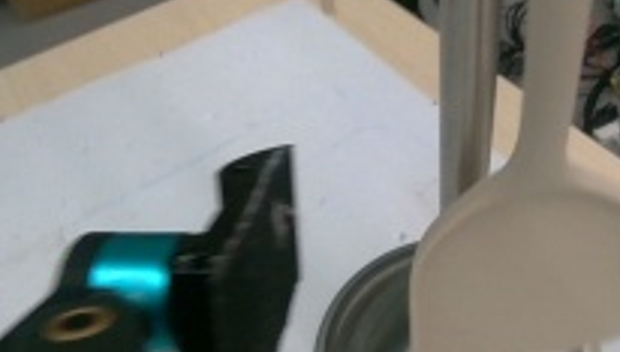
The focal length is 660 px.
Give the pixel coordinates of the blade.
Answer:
(528,263)

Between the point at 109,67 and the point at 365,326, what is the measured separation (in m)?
0.342

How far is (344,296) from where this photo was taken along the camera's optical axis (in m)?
0.368

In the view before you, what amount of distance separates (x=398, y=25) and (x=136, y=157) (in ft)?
0.805

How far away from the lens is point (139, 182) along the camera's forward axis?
18.11 inches

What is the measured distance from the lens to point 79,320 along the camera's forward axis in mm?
69

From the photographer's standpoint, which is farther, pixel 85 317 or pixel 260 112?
pixel 260 112

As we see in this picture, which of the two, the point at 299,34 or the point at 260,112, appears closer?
the point at 260,112

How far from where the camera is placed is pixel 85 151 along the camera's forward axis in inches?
19.25

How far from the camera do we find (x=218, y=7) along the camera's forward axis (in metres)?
0.618

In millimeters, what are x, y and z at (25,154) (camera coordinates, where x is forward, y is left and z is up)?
(495, 199, 15)

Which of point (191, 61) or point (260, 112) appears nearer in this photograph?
point (260, 112)

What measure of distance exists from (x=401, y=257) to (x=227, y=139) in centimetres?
16.4

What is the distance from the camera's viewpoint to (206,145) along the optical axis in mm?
474

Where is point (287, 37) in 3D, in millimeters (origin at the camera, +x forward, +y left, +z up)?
(553, 17, 116)

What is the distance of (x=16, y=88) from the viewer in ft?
1.877

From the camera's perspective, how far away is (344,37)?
541 millimetres
